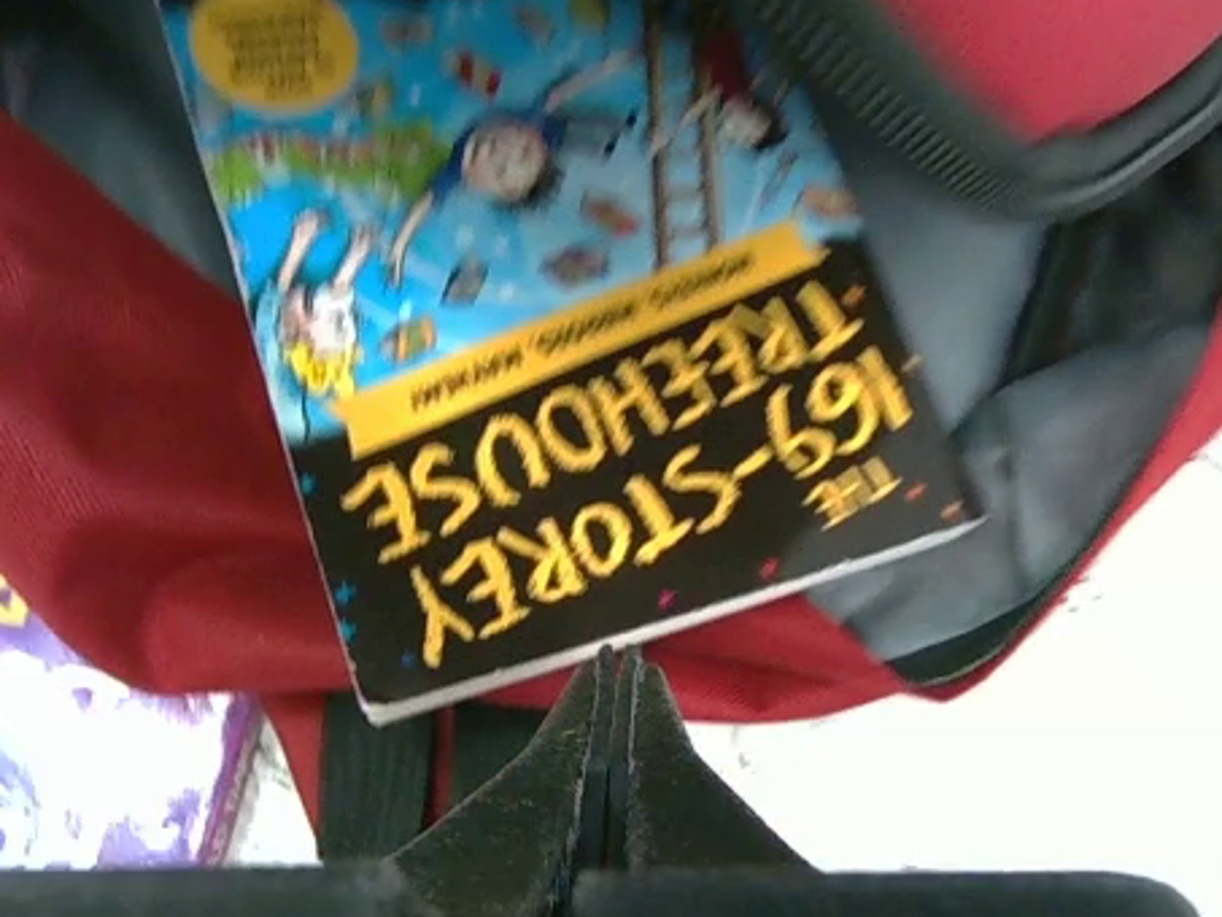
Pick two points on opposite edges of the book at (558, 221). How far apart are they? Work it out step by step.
Actual size ≈ 12.4 cm
Endpoints: (250, 314), (826, 141)
Apparent size = √((826 - 250)² + (314 - 141)²) = 601 px
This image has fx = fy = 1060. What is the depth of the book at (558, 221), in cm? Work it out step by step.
Distance from the camera = focal length · actual size / apparent size = 1060 · 12.4 / 601 = 21.9 cm
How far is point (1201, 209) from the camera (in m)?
0.251
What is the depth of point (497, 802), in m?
0.096
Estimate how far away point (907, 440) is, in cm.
20.8
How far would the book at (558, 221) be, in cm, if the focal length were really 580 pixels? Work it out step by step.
Distance from the camera = focal length · actual size / apparent size = 580 · 12.4 / 601 = 12.0 cm
